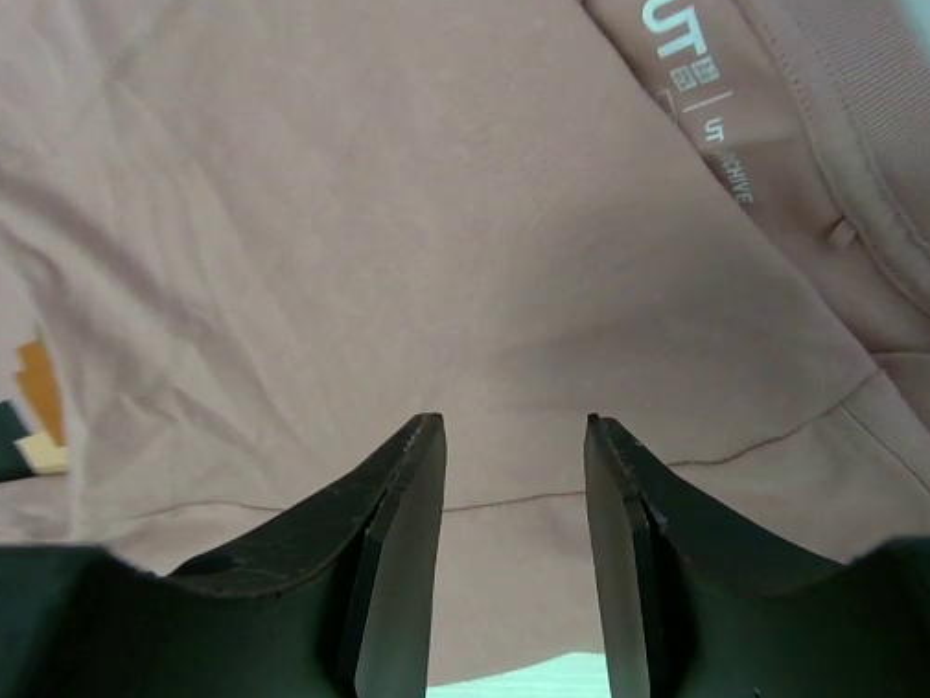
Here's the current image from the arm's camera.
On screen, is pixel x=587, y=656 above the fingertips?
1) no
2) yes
1
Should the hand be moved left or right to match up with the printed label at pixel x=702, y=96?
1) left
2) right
2
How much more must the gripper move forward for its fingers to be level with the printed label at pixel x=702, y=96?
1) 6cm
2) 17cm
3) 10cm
1
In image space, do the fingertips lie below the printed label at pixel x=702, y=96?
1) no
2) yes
2
